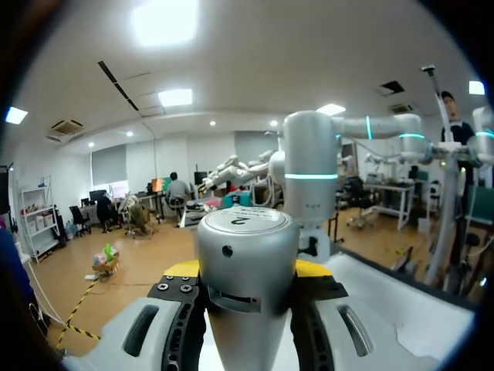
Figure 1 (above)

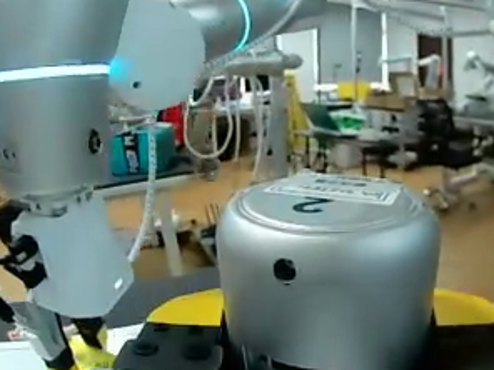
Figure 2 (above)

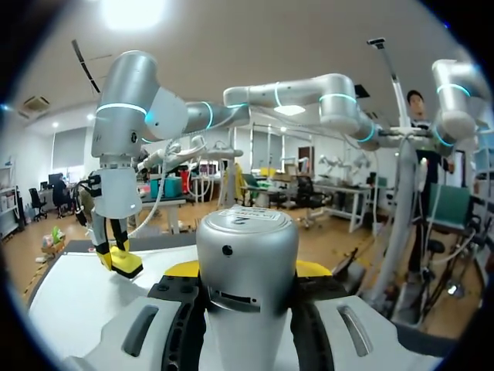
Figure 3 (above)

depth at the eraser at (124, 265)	0.7 feet
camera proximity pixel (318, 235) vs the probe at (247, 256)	the probe at (247, 256)
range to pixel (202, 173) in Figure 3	14.9 feet
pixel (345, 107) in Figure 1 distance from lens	10.8 feet
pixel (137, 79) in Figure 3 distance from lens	0.5 feet
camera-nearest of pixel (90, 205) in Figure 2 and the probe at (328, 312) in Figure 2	the probe at (328, 312) in Figure 2
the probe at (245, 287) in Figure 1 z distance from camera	0.2 feet
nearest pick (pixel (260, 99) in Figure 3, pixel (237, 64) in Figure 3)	pixel (260, 99) in Figure 3
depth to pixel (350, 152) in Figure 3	11.4 feet
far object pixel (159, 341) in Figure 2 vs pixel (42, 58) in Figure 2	pixel (42, 58) in Figure 2
